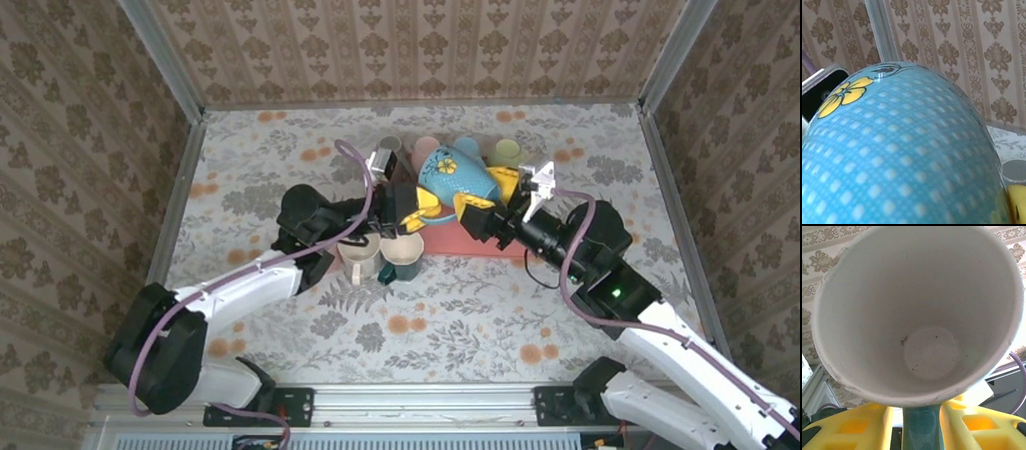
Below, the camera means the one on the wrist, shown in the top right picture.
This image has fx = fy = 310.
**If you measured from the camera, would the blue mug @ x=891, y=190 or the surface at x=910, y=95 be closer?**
The blue mug @ x=891, y=190 sits closer.

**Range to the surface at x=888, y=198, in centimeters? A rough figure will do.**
Estimated at 6 cm.

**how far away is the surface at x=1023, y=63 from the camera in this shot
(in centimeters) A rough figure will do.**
About 67 cm from the camera.

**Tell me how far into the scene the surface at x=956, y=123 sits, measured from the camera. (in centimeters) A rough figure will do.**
Estimated at 9 cm.

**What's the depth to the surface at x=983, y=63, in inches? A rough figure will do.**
The depth is 29 in.

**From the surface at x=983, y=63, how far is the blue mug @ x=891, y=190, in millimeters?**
It's about 709 mm.

